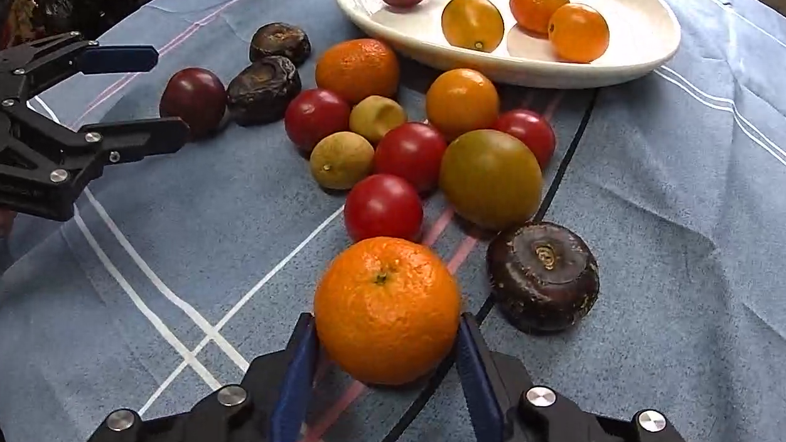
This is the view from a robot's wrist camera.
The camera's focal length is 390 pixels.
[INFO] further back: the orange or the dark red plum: the dark red plum
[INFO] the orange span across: 4.3 cm
